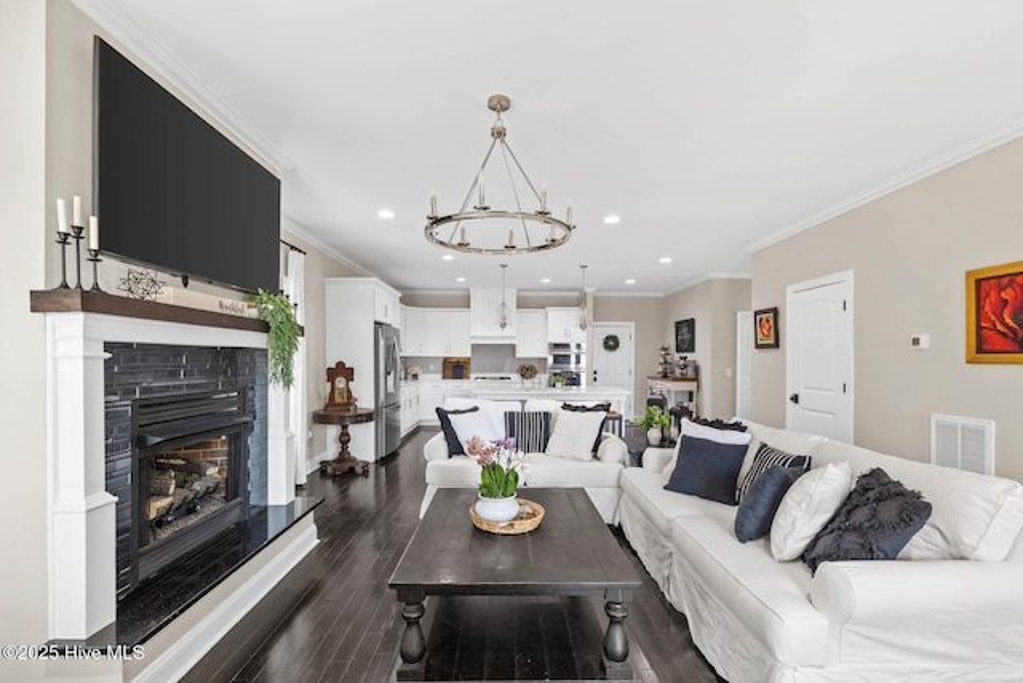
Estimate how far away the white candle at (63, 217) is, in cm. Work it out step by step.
Opposite edges: (60, 198), (63, 232)
Real span: about 12.5 cm
Span in pixels = sqrt((63 - 60)^2 + (232 - 198)^2) = 34 px
Focal length: about 480 px
Distance = focal length * real span / span in pixels = 480 * 12.5 / 34 = 176.5 cm
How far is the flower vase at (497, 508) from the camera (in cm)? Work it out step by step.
Opposite edges: (474, 509), (520, 509)
Real span: about 24.5 cm
Span in pixels = 520 - 474 = 46 px
Distance = focal length * real span / span in pixels = 480 * 24.5 / 46 = 255.7 cm
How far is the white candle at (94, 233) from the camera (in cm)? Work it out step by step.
Opposite edges: (93, 215), (93, 250)
Real span: about 13.3 cm
Span in pixels = 250 - 215 = 35 px
Distance = focal length * real span / span in pixels = 480 * 13.3 / 35 = 182.4 cm
